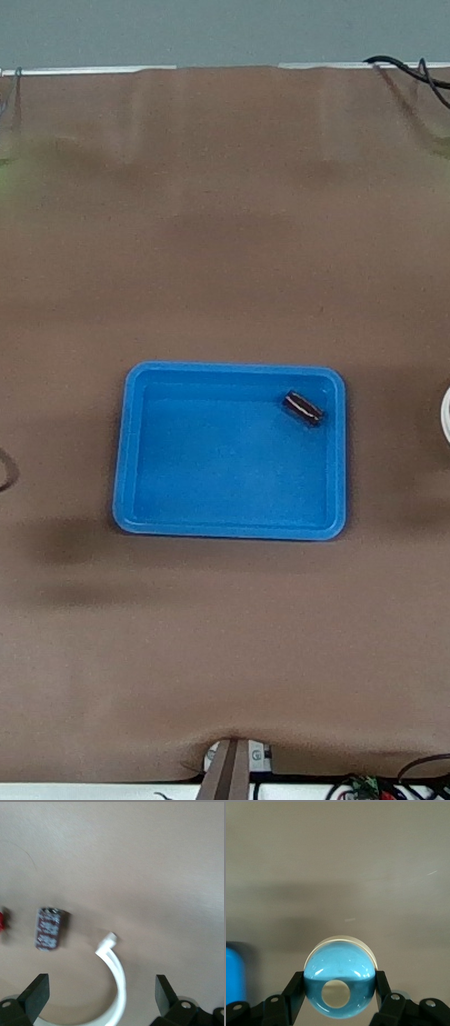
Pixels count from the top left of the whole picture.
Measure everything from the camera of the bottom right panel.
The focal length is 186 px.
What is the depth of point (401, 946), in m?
0.344
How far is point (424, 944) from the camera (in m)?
0.344
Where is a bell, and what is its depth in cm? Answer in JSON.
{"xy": [339, 974], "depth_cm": 13.1}
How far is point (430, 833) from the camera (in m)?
0.317
